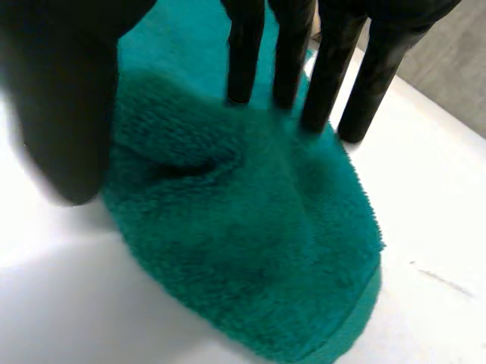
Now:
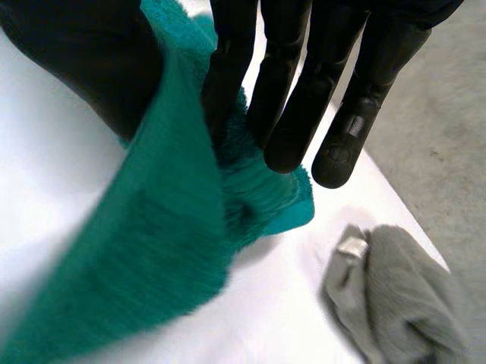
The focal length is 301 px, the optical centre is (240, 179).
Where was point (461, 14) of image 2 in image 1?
out of view
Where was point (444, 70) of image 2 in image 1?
out of view
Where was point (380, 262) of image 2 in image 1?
out of view
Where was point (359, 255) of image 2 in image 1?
out of view
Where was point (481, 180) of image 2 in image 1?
out of view
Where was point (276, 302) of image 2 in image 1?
out of view
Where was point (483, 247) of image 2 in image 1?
out of view
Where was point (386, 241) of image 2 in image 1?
out of view
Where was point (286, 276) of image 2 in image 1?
out of view
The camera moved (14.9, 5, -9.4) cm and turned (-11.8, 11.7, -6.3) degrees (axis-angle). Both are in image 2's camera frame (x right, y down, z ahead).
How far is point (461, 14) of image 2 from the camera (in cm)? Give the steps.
In image 1: out of view, so can't triangulate
Depth by eye: about 51.9 cm
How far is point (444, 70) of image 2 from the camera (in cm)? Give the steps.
In image 1: out of view, so can't triangulate
Depth by eye: about 55.2 cm
